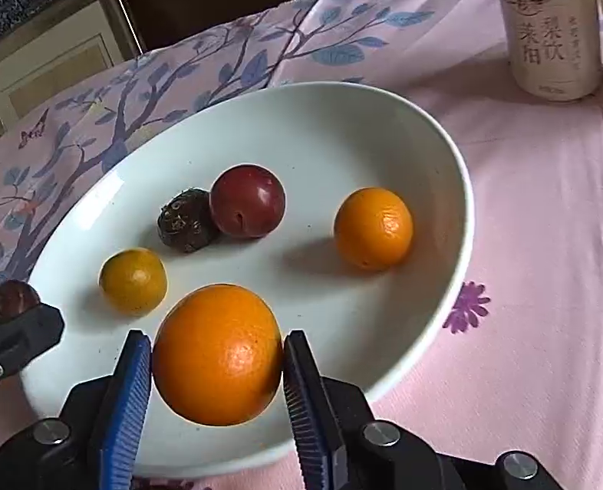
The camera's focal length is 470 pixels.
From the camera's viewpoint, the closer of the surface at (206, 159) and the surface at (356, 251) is the surface at (356, 251).
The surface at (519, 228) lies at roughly 0.212 metres from the camera.
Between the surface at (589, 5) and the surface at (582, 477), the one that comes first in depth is the surface at (582, 477).
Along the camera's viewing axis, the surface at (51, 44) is 1.080 metres out.
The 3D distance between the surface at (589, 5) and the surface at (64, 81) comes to 1.284 metres.
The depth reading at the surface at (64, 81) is 1.140 metres.
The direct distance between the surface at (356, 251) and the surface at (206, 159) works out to 0.161 metres.
